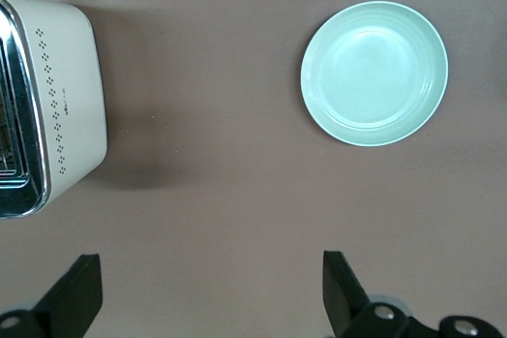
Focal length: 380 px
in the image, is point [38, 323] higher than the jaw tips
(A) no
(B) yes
A
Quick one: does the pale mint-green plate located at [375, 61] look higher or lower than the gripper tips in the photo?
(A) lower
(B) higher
B
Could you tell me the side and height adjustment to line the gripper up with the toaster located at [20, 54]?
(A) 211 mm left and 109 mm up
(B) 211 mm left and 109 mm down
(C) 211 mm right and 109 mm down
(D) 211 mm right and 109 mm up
A
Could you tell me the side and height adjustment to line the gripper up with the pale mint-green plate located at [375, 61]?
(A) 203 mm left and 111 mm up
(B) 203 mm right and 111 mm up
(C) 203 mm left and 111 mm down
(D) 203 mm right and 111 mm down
B
